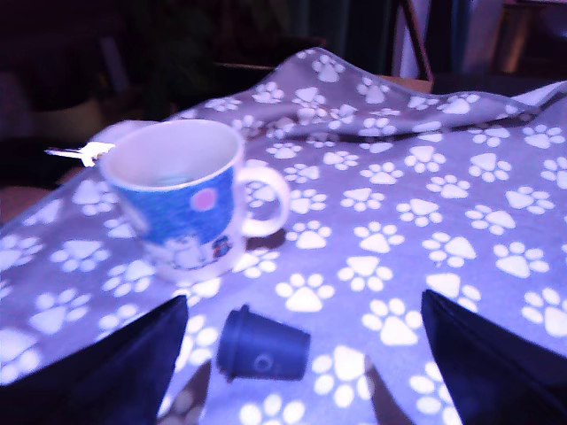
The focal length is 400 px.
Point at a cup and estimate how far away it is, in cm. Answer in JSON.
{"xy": [191, 199], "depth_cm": 21.7}
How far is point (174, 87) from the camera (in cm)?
46.8
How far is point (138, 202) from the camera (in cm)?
21.5
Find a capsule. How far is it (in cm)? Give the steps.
Pixel: (263, 344)
Endpoints: (221, 338), (307, 360)
Span in the image = sqrt((307 - 221)^2 + (360 - 338)^2) = 89 px
Actual span: about 4.3 cm
Depth = focal length * actual span / span in the image = 400 * 4.3 / 89 = 19.3 cm
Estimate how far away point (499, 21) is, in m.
1.647
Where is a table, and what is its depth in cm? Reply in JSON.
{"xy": [460, 221], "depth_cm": 29.2}
